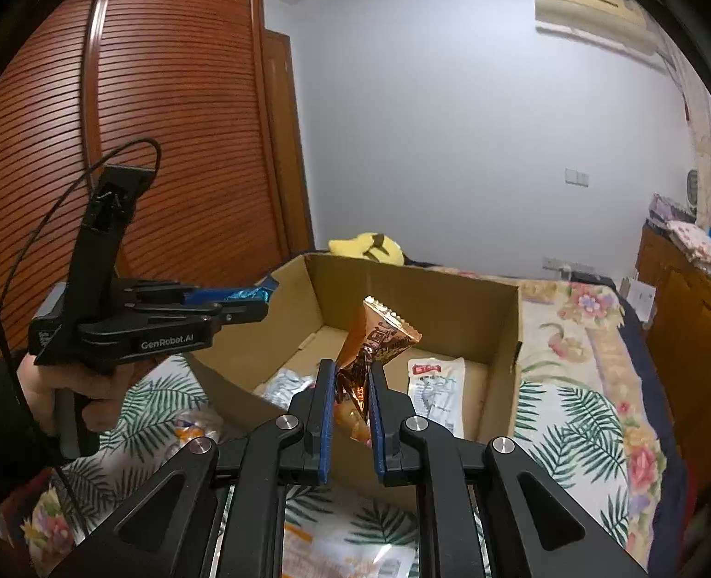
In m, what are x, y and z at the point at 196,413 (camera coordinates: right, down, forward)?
(-0.211, 0.165, 0.307)

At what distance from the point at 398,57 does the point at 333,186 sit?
110.9cm

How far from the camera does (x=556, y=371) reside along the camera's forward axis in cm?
62.0

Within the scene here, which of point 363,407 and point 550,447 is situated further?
point 550,447

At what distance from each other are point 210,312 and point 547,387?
389 millimetres

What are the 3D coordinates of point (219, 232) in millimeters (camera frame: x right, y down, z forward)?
(-473, -201, 898)

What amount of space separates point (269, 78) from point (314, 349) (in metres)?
1.127

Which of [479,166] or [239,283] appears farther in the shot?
[479,166]

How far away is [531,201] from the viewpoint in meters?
1.510

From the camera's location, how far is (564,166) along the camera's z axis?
129.0 cm

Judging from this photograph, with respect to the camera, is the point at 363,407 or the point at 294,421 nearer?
the point at 294,421

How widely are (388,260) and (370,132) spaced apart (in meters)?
1.199

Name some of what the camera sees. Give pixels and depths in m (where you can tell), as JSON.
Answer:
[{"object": "orange packet", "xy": [380, 344], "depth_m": 0.128}, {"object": "leaf-print bedspread", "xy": [555, 418], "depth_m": 0.253}, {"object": "loose packets", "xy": [351, 561]}]

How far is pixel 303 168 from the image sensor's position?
2.035 meters

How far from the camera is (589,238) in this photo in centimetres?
140.1

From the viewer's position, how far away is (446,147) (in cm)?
159.6

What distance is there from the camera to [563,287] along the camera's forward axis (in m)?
0.940

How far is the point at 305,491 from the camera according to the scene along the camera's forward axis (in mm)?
221
